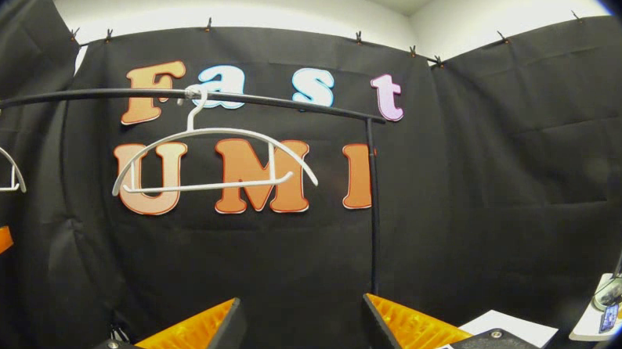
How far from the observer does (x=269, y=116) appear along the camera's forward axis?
1009 millimetres

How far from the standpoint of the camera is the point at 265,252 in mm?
934

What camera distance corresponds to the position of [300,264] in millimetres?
965

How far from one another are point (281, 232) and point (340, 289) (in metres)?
0.400

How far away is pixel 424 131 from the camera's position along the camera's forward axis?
1208 millimetres

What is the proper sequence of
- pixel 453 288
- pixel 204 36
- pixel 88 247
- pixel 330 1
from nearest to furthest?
pixel 88 247 < pixel 204 36 < pixel 453 288 < pixel 330 1

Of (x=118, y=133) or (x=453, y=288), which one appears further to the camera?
(x=453, y=288)

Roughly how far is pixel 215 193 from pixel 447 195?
114.4cm

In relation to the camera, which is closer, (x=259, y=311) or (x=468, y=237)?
(x=259, y=311)

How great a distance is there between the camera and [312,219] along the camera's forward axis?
3.278ft

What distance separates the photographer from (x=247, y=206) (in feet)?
3.067

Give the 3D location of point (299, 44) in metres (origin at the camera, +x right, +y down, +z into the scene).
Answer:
(-0.045, -0.716, 1.060)

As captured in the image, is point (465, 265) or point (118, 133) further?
point (465, 265)

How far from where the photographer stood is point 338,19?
5.719ft

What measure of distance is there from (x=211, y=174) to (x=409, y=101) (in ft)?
3.447

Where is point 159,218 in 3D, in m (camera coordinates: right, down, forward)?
(-0.590, 0.193, 0.837)

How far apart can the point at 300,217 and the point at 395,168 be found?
1.675 ft

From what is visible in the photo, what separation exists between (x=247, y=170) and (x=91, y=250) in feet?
2.673

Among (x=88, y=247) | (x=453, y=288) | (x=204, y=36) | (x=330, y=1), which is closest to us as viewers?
(x=88, y=247)

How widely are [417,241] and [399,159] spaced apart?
0.467 meters

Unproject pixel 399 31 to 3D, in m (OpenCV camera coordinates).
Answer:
(0.898, -1.601, 1.983)

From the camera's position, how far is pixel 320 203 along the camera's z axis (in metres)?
1.016

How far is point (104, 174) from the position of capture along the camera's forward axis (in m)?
0.777
